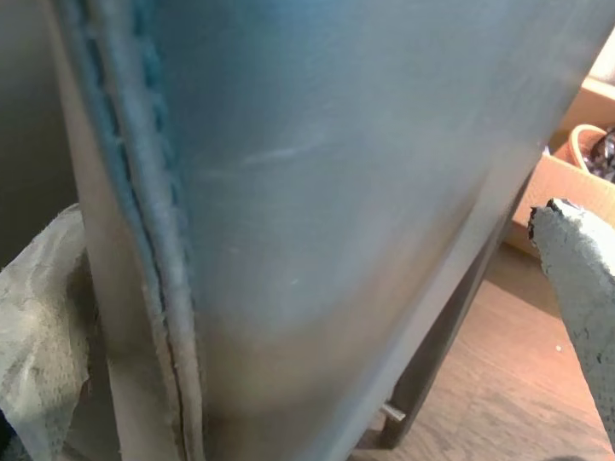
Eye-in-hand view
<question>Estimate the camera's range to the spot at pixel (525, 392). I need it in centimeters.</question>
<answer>The depth is 92 centimeters.</answer>
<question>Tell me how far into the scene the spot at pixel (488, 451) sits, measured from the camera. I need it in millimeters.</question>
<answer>About 841 millimeters from the camera.</answer>
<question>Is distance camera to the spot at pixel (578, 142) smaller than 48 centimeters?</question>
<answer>no</answer>
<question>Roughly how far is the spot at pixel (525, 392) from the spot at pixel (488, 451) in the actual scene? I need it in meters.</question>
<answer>I get 0.14 meters.</answer>
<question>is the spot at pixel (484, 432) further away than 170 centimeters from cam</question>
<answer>no</answer>
